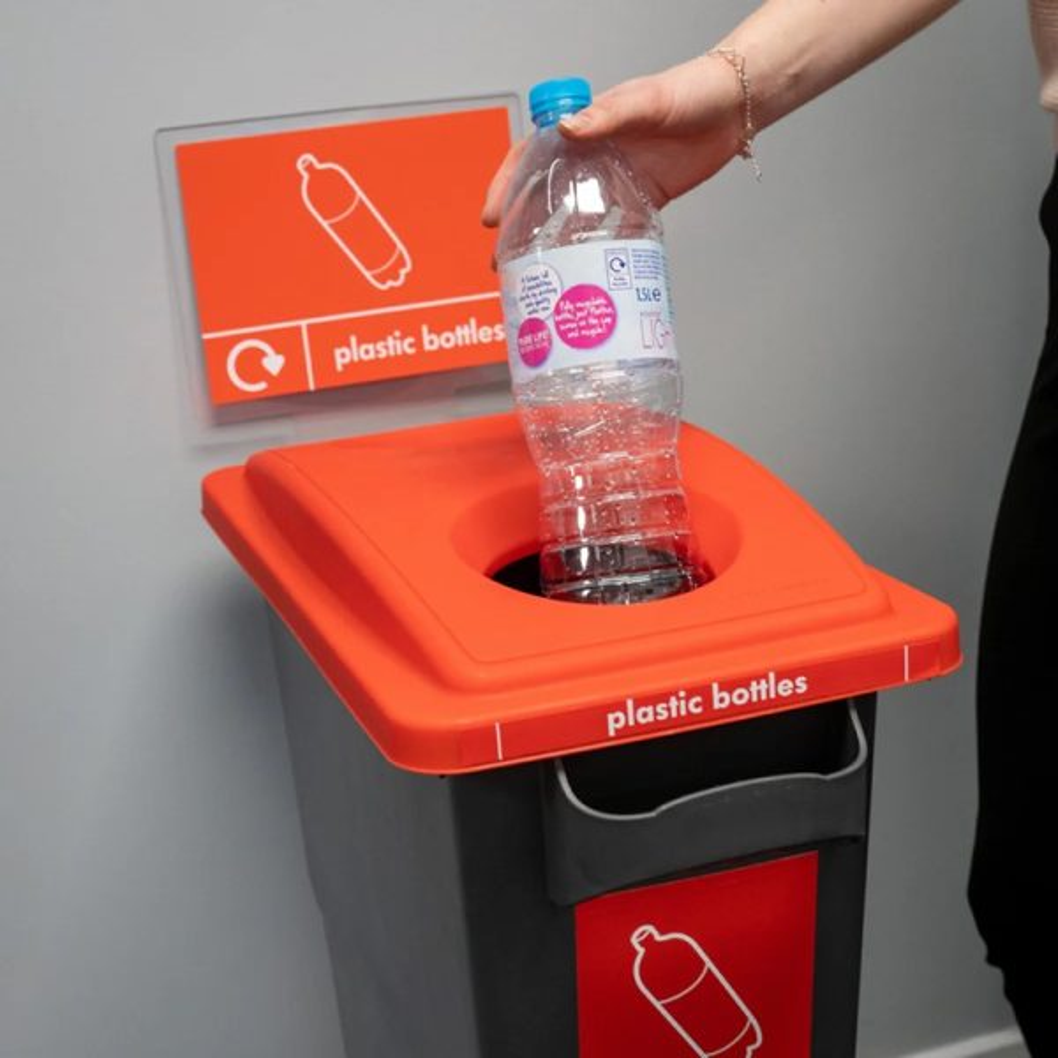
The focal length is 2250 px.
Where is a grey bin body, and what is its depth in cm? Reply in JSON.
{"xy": [558, 847], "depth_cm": 110.1}
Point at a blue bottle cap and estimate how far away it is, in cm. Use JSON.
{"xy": [558, 99], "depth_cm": 120.7}
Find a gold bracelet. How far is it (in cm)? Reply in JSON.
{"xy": [746, 103], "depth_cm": 129.4}
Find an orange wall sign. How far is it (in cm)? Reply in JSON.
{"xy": [342, 251], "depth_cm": 144.0}
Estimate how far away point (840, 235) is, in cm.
156.4
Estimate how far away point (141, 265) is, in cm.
140.7
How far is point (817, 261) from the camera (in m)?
1.56
